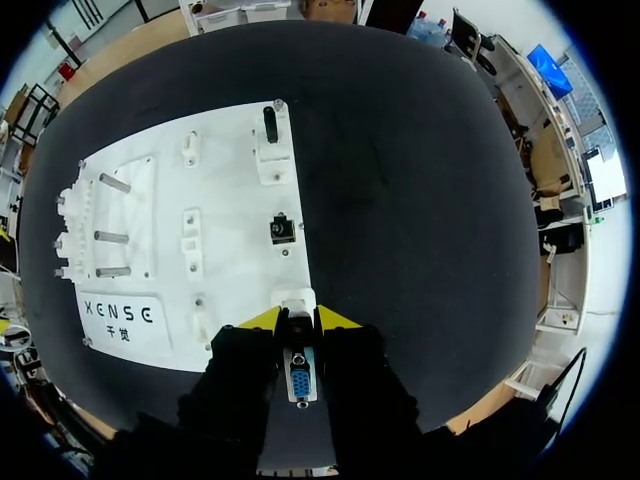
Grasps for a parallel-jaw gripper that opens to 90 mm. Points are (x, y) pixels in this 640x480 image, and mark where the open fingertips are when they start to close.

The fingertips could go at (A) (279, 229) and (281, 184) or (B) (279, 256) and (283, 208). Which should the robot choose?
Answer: B

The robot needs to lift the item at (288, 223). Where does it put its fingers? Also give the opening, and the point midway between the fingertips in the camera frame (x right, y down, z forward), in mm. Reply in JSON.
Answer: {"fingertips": [[258, 233], [307, 230]], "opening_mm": 38, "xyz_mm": [-20, -2, 161]}

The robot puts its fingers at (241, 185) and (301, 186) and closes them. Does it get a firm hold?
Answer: No

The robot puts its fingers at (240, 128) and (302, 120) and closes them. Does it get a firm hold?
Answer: Yes

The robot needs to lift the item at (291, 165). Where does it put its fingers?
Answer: [[245, 139], [300, 137]]

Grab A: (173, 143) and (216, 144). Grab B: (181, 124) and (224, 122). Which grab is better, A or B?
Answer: A

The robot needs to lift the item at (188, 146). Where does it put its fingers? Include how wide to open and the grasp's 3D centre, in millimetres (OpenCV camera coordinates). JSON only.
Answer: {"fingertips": [[177, 146], [208, 141]], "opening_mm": 34, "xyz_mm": [-109, -85, 165]}

